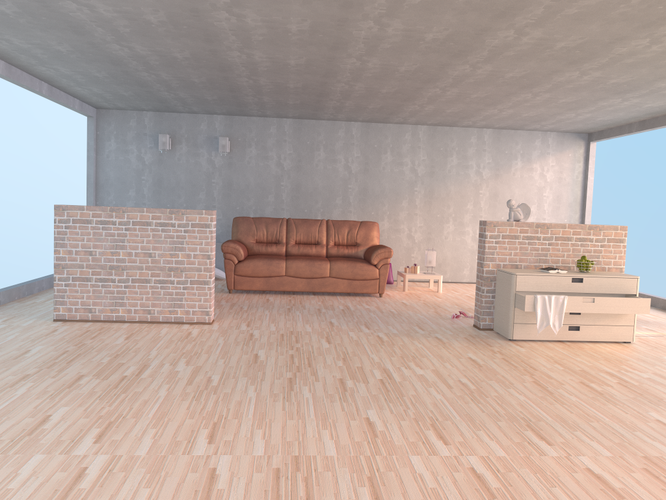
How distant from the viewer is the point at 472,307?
22.7 ft

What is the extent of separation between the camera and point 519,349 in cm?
482

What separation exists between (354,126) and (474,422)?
6529 mm

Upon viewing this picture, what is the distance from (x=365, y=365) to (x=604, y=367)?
1829 mm

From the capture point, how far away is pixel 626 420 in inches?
127

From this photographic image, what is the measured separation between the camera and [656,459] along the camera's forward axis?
2.70 metres

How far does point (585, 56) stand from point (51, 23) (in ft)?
14.2

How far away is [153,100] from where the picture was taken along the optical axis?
25.4 feet

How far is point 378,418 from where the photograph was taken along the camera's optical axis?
311 centimetres

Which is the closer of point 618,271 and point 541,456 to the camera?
point 541,456

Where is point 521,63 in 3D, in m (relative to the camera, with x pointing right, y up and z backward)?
(1.68, 1.66, -5.15)

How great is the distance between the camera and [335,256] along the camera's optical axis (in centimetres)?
792

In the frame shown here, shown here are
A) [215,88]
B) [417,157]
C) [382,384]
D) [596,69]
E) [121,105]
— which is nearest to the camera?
[382,384]

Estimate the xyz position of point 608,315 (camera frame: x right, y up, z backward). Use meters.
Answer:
(2.47, -0.59, -5.18)

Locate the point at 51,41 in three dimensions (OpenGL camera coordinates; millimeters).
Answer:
(-2458, 1812, -5028)

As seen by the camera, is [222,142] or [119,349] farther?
[222,142]

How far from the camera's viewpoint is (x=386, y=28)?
14.2 feet

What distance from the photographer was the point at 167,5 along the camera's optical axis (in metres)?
3.99

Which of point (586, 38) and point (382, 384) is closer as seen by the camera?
point (382, 384)

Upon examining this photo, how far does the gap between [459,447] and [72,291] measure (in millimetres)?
3906

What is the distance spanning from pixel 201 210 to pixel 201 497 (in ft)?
11.2

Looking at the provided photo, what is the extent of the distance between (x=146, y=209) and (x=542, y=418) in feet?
12.3

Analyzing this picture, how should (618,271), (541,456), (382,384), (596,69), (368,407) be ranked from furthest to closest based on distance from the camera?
(618,271) → (596,69) → (382,384) → (368,407) → (541,456)
